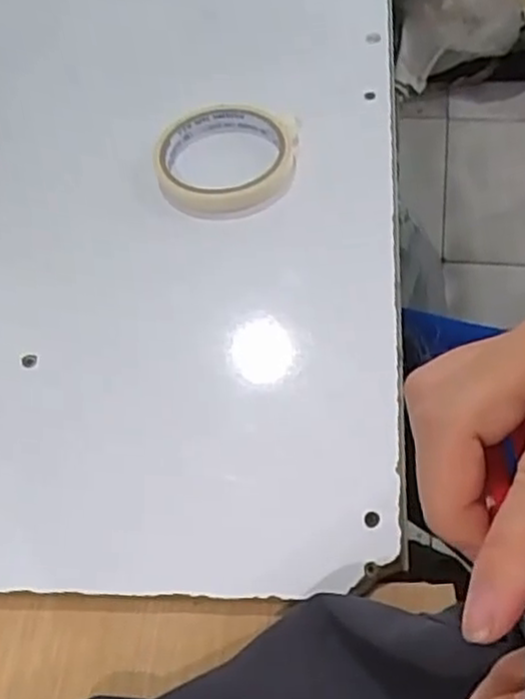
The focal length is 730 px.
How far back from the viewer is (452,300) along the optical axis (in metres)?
1.315

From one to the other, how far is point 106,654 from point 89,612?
2.2 centimetres

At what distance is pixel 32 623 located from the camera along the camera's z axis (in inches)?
14.33

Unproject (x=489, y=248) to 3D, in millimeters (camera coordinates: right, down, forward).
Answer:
(441, -195, 1383)

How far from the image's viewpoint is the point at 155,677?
0.341m

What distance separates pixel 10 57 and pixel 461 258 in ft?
2.818

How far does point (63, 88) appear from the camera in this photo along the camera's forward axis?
4.275ft

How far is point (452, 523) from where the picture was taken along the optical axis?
193 mm

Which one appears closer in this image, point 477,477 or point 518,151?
point 477,477

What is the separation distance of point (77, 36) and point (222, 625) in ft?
3.691

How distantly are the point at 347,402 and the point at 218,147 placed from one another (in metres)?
0.236

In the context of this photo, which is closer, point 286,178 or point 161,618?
point 161,618

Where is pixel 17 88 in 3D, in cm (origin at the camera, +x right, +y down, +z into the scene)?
(-40.9, -43.9, 126.1)

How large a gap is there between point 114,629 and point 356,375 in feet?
1.099

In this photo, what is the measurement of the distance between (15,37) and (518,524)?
48.06 inches

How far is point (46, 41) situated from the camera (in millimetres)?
1209

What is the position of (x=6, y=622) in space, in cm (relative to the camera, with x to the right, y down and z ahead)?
(-12.4, 13.4, 36.6)

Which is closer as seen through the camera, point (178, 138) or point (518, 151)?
point (178, 138)

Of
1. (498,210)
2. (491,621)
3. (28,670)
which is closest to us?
(491,621)

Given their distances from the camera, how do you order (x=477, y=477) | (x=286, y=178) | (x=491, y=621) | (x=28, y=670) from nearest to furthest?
(x=491, y=621), (x=477, y=477), (x=28, y=670), (x=286, y=178)

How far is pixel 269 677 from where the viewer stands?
30.8cm

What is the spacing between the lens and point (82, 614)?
361mm

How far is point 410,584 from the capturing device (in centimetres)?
34.7
